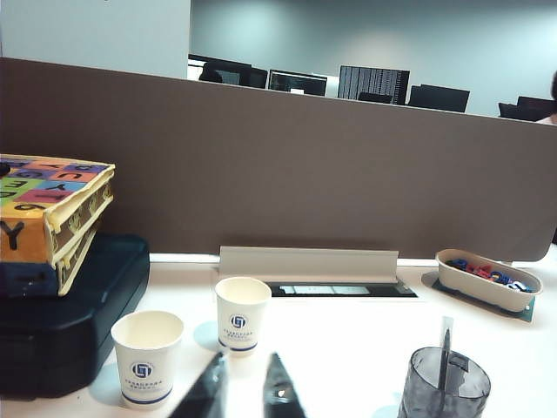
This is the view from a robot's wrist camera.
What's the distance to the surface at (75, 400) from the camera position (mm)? 429 millimetres.
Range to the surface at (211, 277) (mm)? 737 millimetres.
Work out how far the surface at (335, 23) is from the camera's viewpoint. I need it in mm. 4847 millimetres.
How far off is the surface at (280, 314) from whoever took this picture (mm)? 639 millimetres.
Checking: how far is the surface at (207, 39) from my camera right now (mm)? 4934 millimetres.
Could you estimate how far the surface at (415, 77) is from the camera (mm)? 4875 millimetres.
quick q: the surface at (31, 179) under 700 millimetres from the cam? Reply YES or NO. YES.
